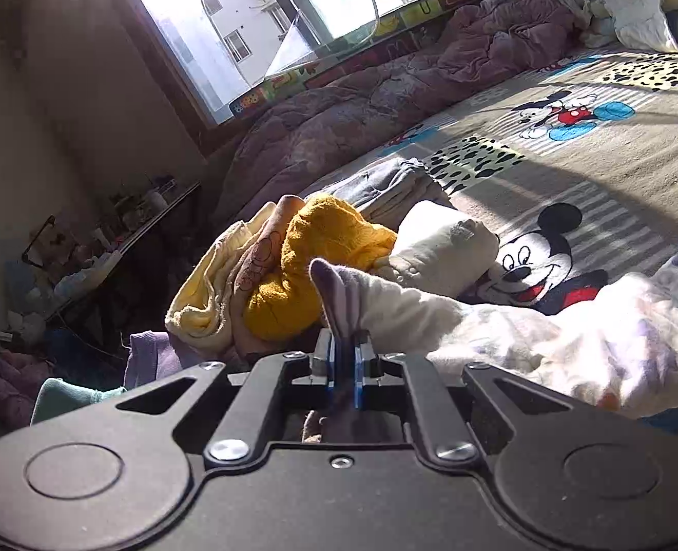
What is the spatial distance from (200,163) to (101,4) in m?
1.07

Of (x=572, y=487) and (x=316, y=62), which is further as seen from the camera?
(x=316, y=62)

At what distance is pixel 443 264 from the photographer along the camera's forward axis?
0.37 metres

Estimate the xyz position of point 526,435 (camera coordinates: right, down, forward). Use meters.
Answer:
(0.036, 0.032, 0.063)

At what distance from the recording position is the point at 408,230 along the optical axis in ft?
1.46

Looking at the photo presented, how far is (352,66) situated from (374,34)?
17.4cm

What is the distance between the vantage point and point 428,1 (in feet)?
4.23

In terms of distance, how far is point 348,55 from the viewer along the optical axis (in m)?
1.42

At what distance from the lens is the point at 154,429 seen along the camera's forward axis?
64 mm

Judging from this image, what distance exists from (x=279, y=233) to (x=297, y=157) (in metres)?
0.97

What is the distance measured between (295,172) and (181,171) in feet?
2.45

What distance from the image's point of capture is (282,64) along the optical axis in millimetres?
1467

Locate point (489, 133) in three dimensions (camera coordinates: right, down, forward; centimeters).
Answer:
(33.8, -31.3, 76.8)

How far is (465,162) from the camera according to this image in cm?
71.0

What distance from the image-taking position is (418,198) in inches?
23.80

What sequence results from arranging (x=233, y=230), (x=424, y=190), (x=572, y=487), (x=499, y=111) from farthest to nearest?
(x=499, y=111) → (x=424, y=190) → (x=233, y=230) → (x=572, y=487)

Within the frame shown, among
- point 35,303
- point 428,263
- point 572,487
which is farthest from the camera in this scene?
point 35,303

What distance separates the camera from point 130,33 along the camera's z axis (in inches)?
54.34

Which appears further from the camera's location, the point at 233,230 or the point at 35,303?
the point at 35,303

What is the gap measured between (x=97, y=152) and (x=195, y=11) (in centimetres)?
88.7

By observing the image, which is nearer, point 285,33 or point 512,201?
point 512,201

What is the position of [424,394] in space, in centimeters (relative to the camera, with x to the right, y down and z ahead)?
(1.9, 2.7, 8.3)

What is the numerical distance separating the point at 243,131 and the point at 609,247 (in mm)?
1587
